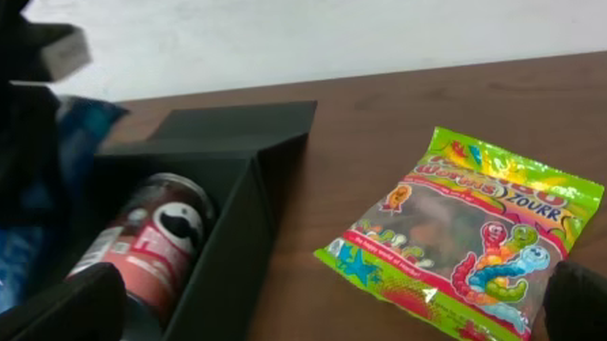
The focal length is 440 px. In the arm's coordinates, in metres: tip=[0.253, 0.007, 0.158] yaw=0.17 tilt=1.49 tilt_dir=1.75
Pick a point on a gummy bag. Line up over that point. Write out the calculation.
Gummy bag: pixel (451, 250)
Spot straight below the gripper: below the image
Gap right in the image ≈ 0.058 m
Gap up in the image ≈ 0.149 m
Image right, in the arm's axes = (cos(yaw), sin(yaw)) = (cos(0.17), sin(0.17)) = (0.986, 0.169)
Image up, in the arm's axes = (-sin(yaw), cos(yaw)) = (-0.169, 0.986)
Move = gap right × image right + gap up × image up = 0.058 × (0.986, 0.169) + 0.149 × (-0.169, 0.986) = (0.032, 0.157) m
Target = tip + move = (0.253, 0.007) + (0.032, 0.157) = (0.285, 0.164) m
Length of the move = √(0.032² + 0.157²) = 0.160 m
Lined up before moving (within 0.02 m)? 0.160 ≥ 0.02, so no
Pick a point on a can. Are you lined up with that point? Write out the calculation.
Can: pixel (150, 243)
Spot straight below the gripper: below the image
Gap right in the image ≈ -0.125 m
Gap up in the image ≈ 0.134 m
Image right, in the arm's axes = (cos(yaw), sin(yaw)) = (cos(0.17), sin(0.17)) = (0.986, 0.169)
Image up, in the arm's axes = (-sin(yaw), cos(yaw)) = (-0.169, 0.986)
Move = gap right × image right + gap up × image up = -0.125 × (0.986, 0.169) + 0.134 × (-0.169, 0.986) = (-0.146, 0.111) m
Target = tip + move = (0.253, 0.007) + (-0.146, 0.111) = (0.107, 0.118) m
Length of the move = √((-0.146)² + 0.111²) = 0.183 m
Lined up (within 0.02 m)? 0.183 ≥ 0.02, so no
